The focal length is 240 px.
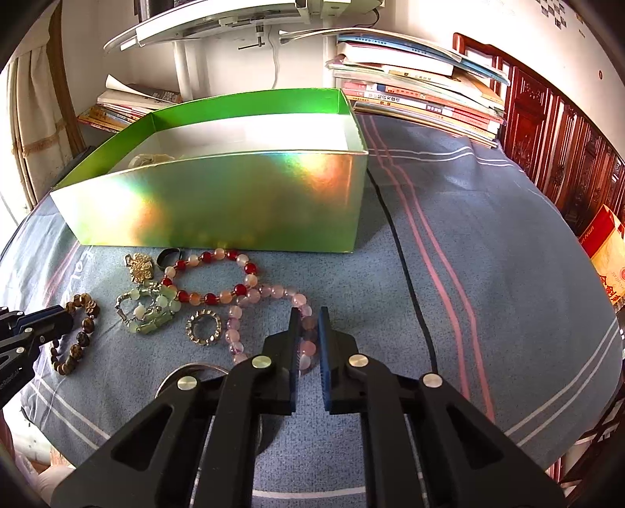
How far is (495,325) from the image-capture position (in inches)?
4.66

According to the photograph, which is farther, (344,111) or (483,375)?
(344,111)

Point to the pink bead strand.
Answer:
(273, 291)

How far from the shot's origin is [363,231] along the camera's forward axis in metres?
0.176

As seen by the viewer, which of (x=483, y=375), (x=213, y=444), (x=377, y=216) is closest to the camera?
(x=213, y=444)

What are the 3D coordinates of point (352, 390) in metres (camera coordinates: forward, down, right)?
(0.066, 0.043, 0.014)

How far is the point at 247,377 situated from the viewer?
6.6 centimetres

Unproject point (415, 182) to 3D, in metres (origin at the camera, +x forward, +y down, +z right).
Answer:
(0.222, -0.073, 0.109)

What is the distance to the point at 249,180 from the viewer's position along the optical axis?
12.0cm

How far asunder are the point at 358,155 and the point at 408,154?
206 mm

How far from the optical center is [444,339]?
117 mm

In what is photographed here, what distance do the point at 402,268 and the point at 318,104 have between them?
0.225 m

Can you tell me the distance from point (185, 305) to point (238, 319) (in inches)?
1.55

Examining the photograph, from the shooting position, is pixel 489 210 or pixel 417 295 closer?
pixel 417 295

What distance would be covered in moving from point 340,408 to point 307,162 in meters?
0.105

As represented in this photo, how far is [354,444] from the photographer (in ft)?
0.279

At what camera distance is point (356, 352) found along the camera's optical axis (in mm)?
86

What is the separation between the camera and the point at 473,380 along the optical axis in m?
0.098
